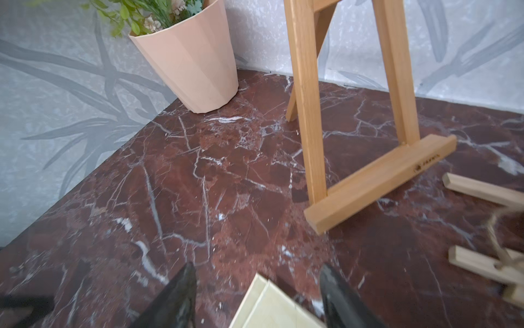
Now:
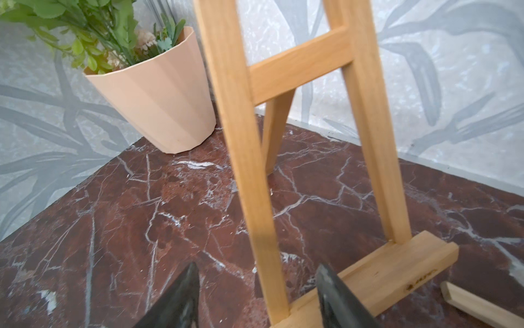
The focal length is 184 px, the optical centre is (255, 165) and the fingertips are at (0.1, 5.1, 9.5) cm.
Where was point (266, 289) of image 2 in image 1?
[312, 179]
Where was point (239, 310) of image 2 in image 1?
[282, 211]
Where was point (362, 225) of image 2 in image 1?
[378, 147]
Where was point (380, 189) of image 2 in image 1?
[398, 102]
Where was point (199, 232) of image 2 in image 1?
[239, 166]
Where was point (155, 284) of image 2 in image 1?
[210, 204]
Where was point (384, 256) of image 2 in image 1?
[397, 153]
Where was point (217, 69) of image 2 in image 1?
out of view
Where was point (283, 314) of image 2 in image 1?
[323, 195]
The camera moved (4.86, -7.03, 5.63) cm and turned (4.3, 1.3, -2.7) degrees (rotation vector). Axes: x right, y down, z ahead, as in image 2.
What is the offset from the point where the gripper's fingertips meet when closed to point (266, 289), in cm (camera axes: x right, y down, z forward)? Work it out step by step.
Match in image 1: (312, 179)
Lens distortion: small, but non-square pixels can throw off triangulation
Depth by eye ≈ 14.9 cm
Right of the camera ≈ 0.8 cm
Down from the camera ≈ 9.3 cm
From the fingertips = (right, down, depth) - fingertips = (0.8, 9.3, 14.9) - (0.1, 5.1, 9.5) = (0.7, 4.2, 5.4) cm
Would the fingertips close on that exact spot? no
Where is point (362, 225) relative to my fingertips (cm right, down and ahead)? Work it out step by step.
Match in image 1: (378, 147)
Lens distortion: small, but non-square pixels can throw off triangulation
Depth by eye ≈ 24.5 cm
Right of the camera ≈ 14.2 cm
Down from the camera ≈ 7.5 cm
From the fingertips = (right, down, depth) - fingertips = (14.2, 7.5, 24.5) - (0.1, 5.1, 9.5) = (14.1, 2.4, 15.0) cm
Would the fingertips close on that exact spot? no
